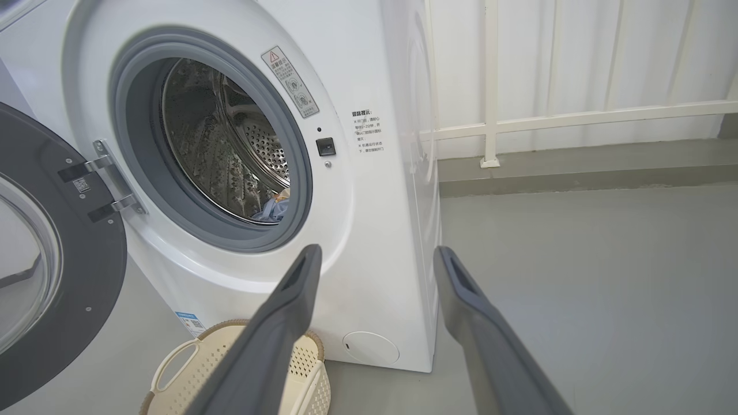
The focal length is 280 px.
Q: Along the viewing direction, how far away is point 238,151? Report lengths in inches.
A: 29.0 inches
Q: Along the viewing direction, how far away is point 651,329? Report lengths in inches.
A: 19.8 inches
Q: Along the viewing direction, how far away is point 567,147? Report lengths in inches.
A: 42.8 inches
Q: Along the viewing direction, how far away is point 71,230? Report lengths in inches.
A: 15.9 inches
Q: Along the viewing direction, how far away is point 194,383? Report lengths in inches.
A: 20.1 inches
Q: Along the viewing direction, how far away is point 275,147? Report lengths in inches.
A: 30.2 inches
